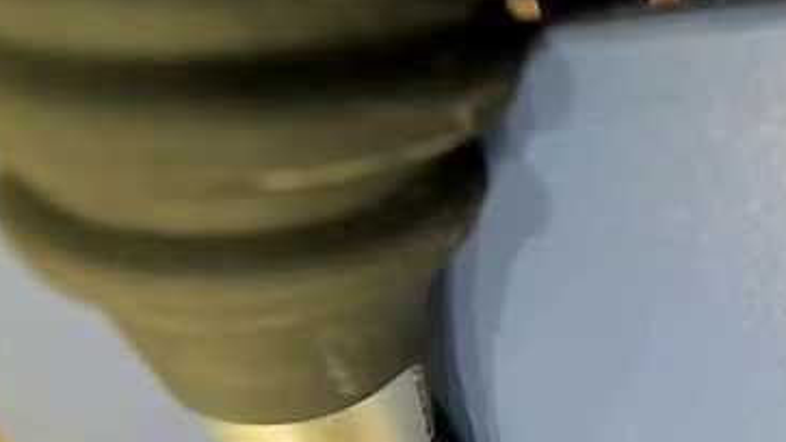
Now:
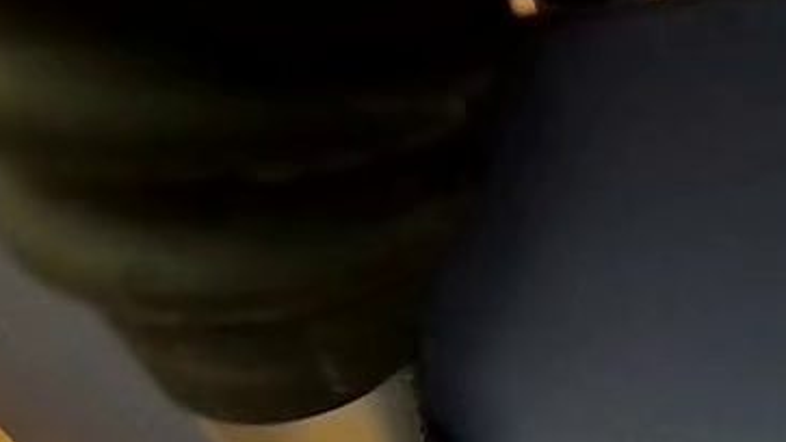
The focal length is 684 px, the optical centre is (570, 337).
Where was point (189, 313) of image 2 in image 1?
on the gripper
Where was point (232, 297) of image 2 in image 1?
on the gripper
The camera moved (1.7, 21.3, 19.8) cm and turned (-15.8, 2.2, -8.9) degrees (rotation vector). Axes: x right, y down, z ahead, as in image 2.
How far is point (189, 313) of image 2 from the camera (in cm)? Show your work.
Match in image 1: it moves with the camera, so can't triangulate
Depth ≈ 7.2 cm
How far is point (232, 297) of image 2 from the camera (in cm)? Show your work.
Match in image 1: it moves with the camera, so can't triangulate
Depth ≈ 7.0 cm
